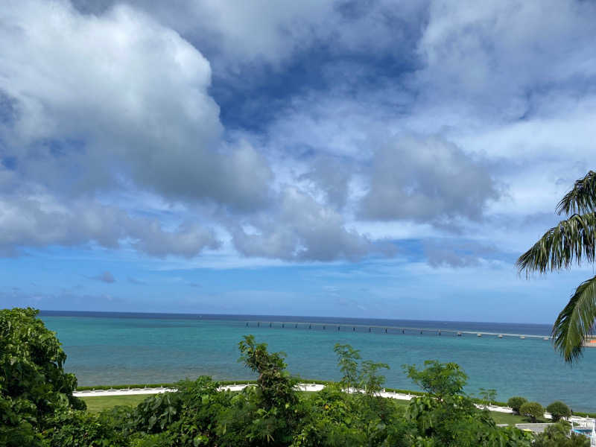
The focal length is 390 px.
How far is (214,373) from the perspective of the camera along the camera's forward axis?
55125 mm

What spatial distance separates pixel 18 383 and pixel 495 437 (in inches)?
302

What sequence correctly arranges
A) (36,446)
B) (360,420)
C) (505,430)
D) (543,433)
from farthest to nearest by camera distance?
(543,433), (360,420), (505,430), (36,446)

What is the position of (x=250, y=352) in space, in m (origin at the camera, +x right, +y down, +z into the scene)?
(-0.68, 1.86, 5.66)

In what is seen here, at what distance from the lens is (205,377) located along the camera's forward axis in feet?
23.6

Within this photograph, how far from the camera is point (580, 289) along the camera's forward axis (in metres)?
6.62

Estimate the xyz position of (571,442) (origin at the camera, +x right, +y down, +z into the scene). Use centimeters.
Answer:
(1039, 832, 1496)

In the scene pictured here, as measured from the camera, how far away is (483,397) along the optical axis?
6.43 metres

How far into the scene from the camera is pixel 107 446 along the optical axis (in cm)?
551

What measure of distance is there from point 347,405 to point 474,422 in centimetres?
249

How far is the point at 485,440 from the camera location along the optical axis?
5156mm

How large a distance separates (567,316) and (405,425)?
3.47 metres

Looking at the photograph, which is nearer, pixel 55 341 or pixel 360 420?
pixel 360 420

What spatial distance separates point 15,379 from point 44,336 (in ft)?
3.97

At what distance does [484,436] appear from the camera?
17.0 ft

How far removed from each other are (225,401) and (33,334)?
4282 millimetres

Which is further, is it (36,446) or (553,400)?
(553,400)

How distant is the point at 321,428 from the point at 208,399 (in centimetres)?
199

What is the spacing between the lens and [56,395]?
7148mm

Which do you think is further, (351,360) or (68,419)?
(351,360)

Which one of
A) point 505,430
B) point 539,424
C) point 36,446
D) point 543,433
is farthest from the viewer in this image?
point 539,424

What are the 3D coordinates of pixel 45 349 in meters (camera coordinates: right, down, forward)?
(-5.08, 2.53, 7.92)

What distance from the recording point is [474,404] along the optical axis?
609cm
